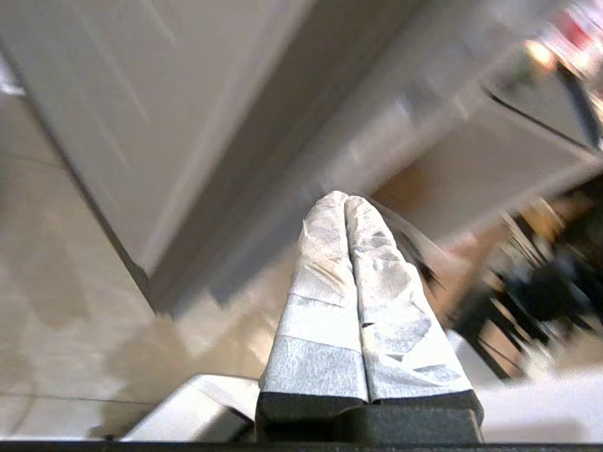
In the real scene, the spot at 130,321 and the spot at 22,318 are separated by 0.24 m, point to point.
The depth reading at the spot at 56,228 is 1.08 m.
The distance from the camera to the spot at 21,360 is 0.92 m.
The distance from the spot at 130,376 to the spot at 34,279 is 0.34 m.
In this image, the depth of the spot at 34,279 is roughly 1.01 m.
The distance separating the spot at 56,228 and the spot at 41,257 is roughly 0.09 m.
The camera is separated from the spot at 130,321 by 1.07 m.
